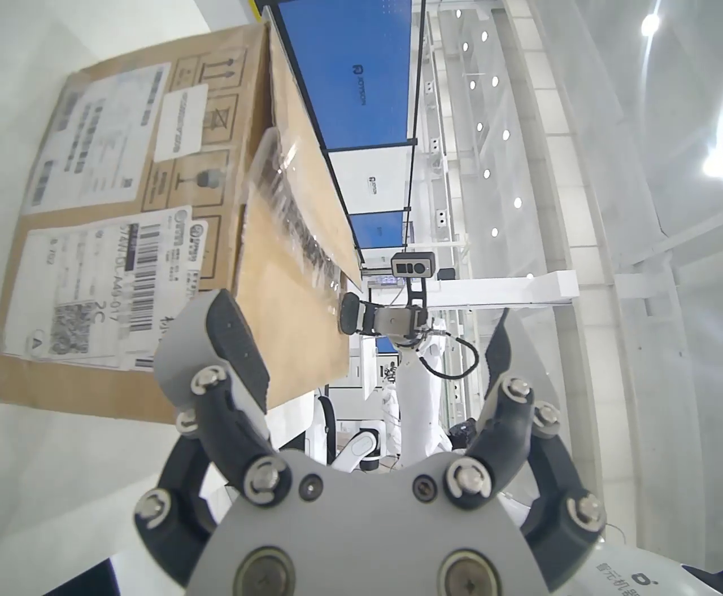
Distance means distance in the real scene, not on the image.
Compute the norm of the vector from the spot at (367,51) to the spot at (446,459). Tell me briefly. I get 281.4 cm.
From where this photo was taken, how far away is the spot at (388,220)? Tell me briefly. Approximately 458.4 cm.
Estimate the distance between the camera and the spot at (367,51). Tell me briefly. 205.0 cm or so.
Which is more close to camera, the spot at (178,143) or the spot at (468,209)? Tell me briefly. That would be the spot at (178,143).
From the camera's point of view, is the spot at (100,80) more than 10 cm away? yes
